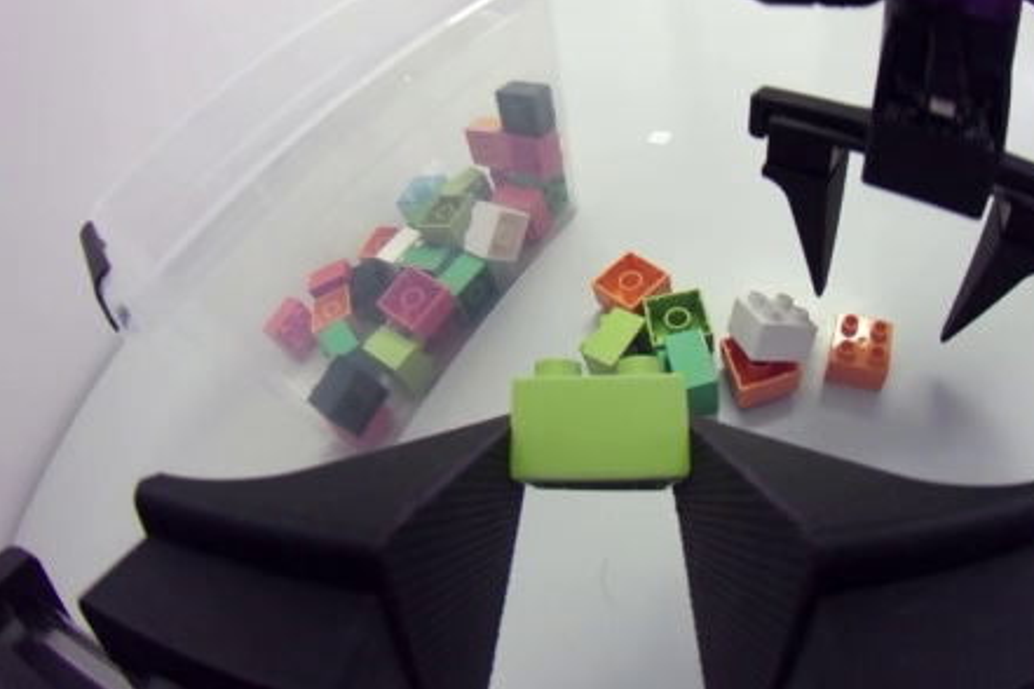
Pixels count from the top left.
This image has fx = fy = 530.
Q: Would the horizontal pixel coordinate of the centre be smaller than that of the orange brick near [861, 336]? Return JSON.
A: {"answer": "yes"}
Q: Explaining to a person looking back at the camera: is the lime brick near [596, 425] on their right or left relative to the orange brick near [861, 336]? Return JSON.
A: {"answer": "right"}
